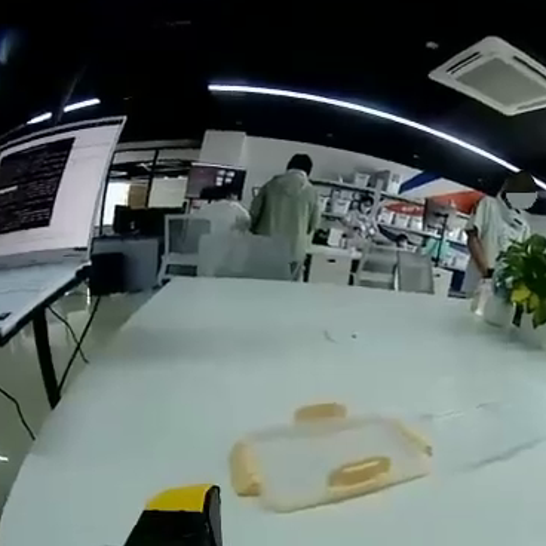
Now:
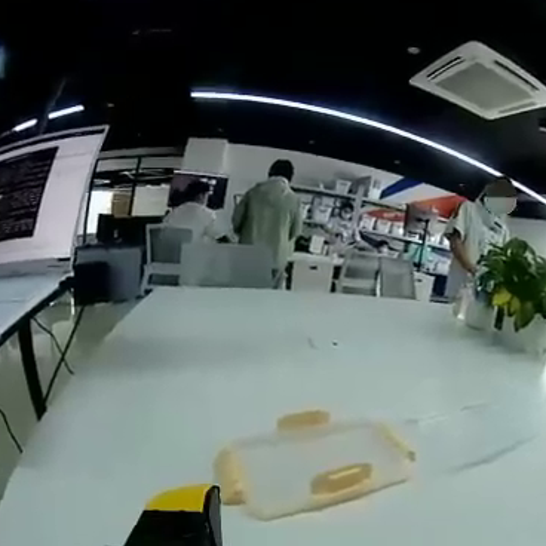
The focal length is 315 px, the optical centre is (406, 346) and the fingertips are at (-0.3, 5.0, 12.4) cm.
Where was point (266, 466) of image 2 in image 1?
[282, 459]
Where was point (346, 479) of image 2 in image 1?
[363, 473]
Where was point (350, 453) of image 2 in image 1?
[367, 447]
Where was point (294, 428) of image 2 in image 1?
[311, 420]
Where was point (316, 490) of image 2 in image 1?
[333, 483]
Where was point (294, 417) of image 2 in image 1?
[311, 409]
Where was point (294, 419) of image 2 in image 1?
[311, 411]
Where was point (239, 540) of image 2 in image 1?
[244, 538]
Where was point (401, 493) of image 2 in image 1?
[417, 488]
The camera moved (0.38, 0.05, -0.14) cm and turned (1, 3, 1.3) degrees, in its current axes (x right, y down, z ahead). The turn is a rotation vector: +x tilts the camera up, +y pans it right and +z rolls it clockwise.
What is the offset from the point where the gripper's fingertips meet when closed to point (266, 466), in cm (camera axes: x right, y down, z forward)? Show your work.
In image 1: (282, 459)
Lens distortion: too large to triangulate
Estimated depth ≈ 27.1 cm
Right of the camera ≈ -13.8 cm
Down from the camera ≈ 11.8 cm
Offset = (right, down, depth) - fingertips = (-13.8, 11.8, 27.1) - (-0.3, 5.0, 12.4) = (-13.5, 6.8, 14.7) cm
Between the fingers? no
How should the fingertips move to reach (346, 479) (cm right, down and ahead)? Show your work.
In image 1: (363, 473)
Lens distortion: too large to triangulate
Estimated depth ≈ 25.3 cm
Right of the camera ≈ -5.2 cm
Down from the camera ≈ 11.6 cm
Offset = (right, down, depth) - fingertips = (-5.2, 11.6, 25.3) - (-0.3, 5.0, 12.4) = (-4.9, 6.6, 12.9) cm
Between the fingers? no
